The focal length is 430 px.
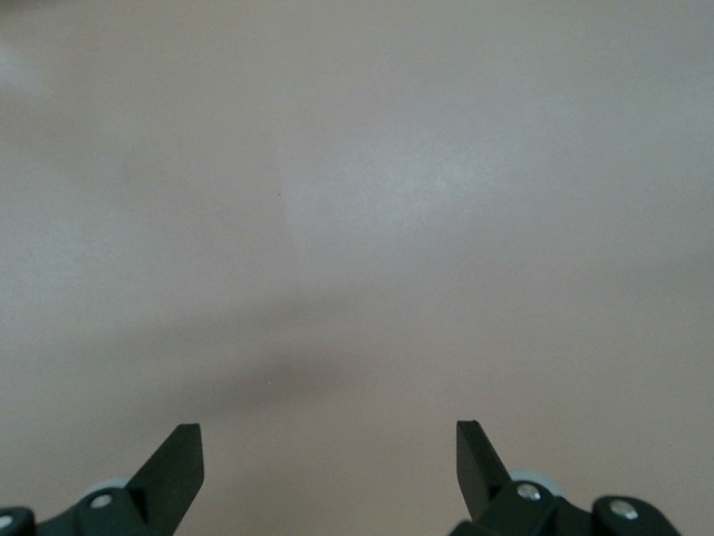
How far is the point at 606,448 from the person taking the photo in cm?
58.4

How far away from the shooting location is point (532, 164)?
552 millimetres

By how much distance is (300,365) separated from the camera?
0.564 metres

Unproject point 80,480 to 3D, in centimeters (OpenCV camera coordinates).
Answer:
(-37.0, 28.0, 56.7)

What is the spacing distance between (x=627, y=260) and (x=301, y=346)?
1.451 ft

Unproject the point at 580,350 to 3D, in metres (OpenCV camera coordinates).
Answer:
(0.295, 0.107, 0.572)

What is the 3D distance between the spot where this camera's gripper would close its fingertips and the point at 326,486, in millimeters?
475

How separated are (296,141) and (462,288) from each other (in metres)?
0.284

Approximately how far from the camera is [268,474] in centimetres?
57.4

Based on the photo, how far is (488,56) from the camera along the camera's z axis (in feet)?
1.772

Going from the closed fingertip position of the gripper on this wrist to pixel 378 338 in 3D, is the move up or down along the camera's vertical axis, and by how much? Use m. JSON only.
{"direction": "down", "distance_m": 0.030}

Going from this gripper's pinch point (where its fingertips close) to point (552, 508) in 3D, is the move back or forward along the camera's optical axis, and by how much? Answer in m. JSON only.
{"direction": "back", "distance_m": 0.065}

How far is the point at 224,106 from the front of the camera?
53.8cm

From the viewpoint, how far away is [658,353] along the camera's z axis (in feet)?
1.887

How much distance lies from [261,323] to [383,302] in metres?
0.160

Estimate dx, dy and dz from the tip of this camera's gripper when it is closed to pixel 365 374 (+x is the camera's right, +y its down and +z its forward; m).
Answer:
(0.018, 0.078, 0.404)

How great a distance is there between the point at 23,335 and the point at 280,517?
1.352 feet

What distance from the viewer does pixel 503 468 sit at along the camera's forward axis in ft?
0.386

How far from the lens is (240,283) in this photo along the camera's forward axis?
21.84 inches

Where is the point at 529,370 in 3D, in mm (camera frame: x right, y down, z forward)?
(226, 134, 572)

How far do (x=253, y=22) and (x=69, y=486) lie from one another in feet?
2.119

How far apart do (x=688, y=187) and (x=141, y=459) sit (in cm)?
80.2
